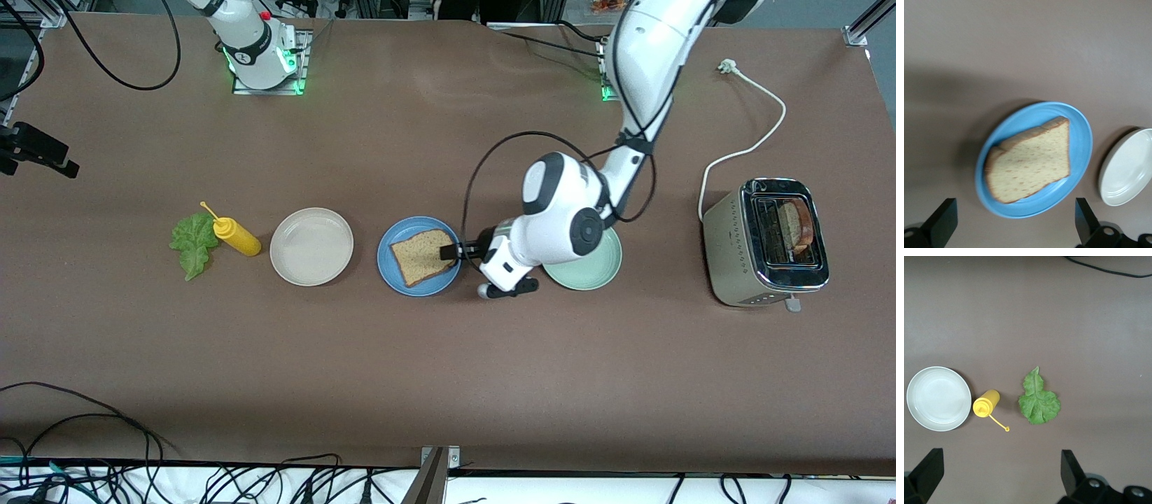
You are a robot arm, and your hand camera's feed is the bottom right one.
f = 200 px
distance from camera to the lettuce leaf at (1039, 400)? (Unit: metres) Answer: The lettuce leaf at (1039, 400) sits about 0.590 m away.
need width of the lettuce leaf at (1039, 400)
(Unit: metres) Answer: It measures about 0.099 m.
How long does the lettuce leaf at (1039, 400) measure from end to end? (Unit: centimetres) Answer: Best guess, 14.1 cm.
